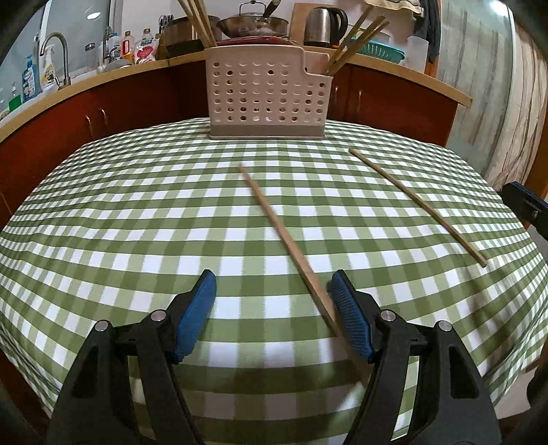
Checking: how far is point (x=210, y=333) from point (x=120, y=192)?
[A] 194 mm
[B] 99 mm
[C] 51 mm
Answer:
[A]
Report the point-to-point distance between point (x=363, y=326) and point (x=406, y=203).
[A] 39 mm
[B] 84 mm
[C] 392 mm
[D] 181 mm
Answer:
[D]
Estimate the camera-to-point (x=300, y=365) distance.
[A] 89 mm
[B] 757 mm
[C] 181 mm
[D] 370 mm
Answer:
[A]
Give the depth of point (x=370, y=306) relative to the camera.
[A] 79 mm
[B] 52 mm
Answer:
[A]
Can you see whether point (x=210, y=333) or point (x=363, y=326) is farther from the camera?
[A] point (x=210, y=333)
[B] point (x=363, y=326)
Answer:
[A]
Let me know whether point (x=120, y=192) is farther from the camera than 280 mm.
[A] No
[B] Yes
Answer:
[A]
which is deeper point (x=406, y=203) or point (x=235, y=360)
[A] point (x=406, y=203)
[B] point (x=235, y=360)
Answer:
[A]
